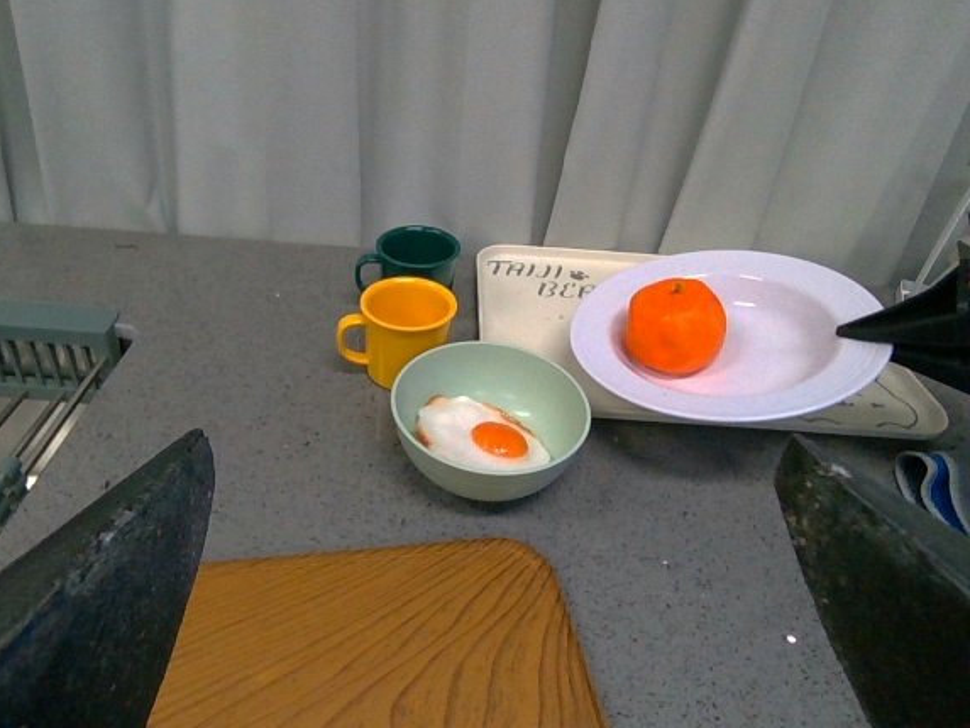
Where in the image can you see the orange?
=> <676, 325>
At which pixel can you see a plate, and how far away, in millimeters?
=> <784, 356>, 465 millimeters
